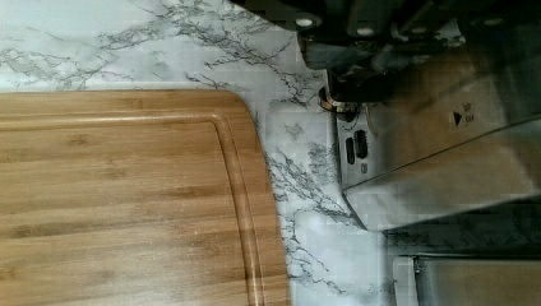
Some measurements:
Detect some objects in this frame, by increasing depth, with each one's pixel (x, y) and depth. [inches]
- stainless steel appliance: [453, 135]; 5.9 in
- stainless steel appliance: [419, 281]; 8.4 in
- bamboo cutting board: [139, 196]; 9.3 in

